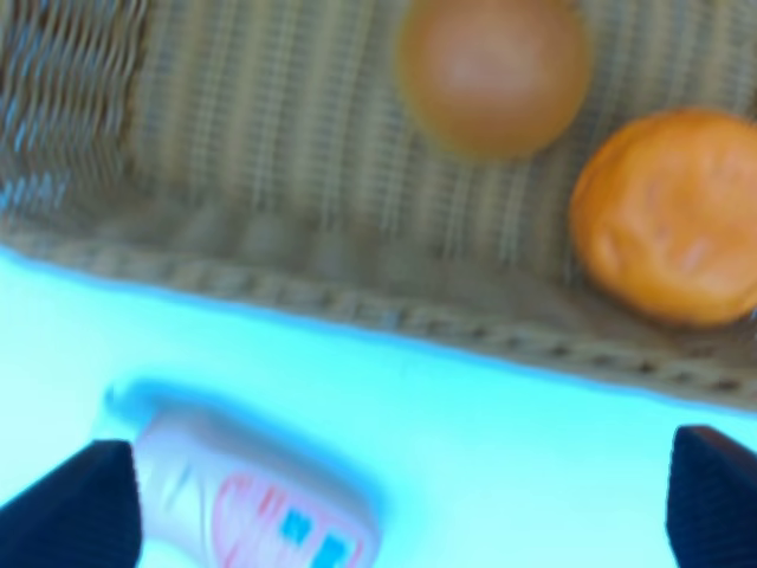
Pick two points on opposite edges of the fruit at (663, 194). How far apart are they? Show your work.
Actual size: about 7.3 cm
Edge pixels: (663, 113), (663, 321)
Size in the image = 321 - 113 = 208 px
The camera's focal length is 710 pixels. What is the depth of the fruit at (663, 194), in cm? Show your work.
Distance from the camera = focal length * actual size / size in the image = 710 * 7.3 / 208 = 24.9 cm
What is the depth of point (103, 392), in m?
0.291
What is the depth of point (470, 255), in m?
0.288
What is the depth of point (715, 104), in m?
0.293
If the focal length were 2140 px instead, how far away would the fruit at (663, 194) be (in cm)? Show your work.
Distance from the camera = focal length * actual size / size in the image = 2140 * 7.3 / 208 = 75.1 cm
